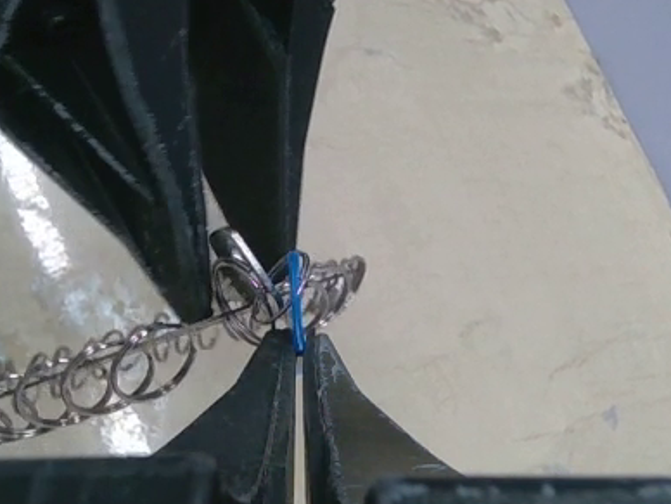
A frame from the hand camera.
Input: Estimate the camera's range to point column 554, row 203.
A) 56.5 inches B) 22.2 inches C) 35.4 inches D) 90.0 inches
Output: B) 22.2 inches
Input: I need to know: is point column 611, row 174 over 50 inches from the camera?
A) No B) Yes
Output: A) No
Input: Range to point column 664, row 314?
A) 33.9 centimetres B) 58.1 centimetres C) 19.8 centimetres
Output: B) 58.1 centimetres
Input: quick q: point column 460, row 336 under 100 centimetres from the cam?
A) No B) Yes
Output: B) Yes
